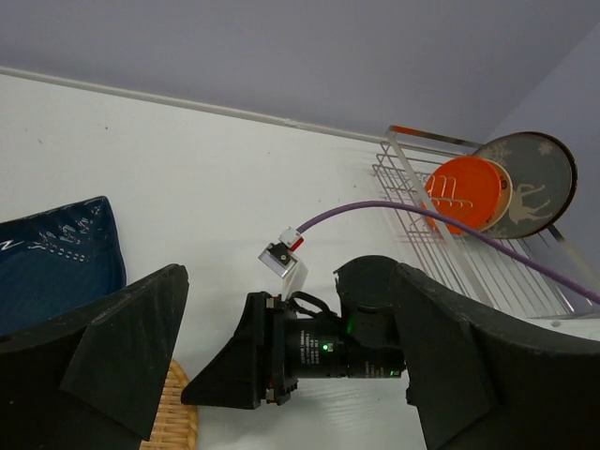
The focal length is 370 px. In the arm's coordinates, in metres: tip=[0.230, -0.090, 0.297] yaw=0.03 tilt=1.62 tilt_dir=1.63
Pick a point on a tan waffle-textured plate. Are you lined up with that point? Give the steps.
Tan waffle-textured plate: pixel (175, 424)
Spot straight below the gripper: (187, 433)
Error right in the picture ~ -0.012 m
Error up in the picture ~ 0.006 m
Picture right, in the arm's axes = (cos(yaw), sin(yaw)) = (cos(0.03), sin(0.03)) = (1.000, 0.030)
Picture up, in the arm's axes = (-sin(yaw), cos(yaw)) = (-0.030, 1.000)
Move = error right * picture right + error up * picture up = -0.012 * (1.000, 0.030) + 0.006 * (-0.030, 1.000) = (-0.012, 0.006) m
New position = tip + move = (0.230, -0.090) + (-0.012, 0.006) = (0.218, -0.084) m
Length of the move = sqrt((-0.012)**2 + 0.006**2) = 0.013 m
Lined up (within 0.02 m)? 0.013 < 0.02, so yes
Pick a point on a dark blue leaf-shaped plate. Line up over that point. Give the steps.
Dark blue leaf-shaped plate: pixel (61, 260)
Spot straight below the gripper: (187, 433)
Error right in the picture ~ -0.167 m
Error up in the picture ~ 0.150 m
Picture right, in the arm's axes = (cos(yaw), sin(yaw)) = (cos(0.03), sin(0.03)) = (1.000, 0.030)
Picture up, in the arm's axes = (-sin(yaw), cos(yaw)) = (-0.030, 1.000)
Move = error right * picture right + error up * picture up = -0.167 * (1.000, 0.030) + 0.150 * (-0.030, 1.000) = (-0.172, 0.145) m
New position = tip + move = (0.230, -0.090) + (-0.172, 0.145) = (0.058, 0.055) m
Length of the move = sqrt((-0.172)**2 + 0.145**2) = 0.225 m
Already lined up (within 0.02 m)? 0.225 >= 0.02, so no
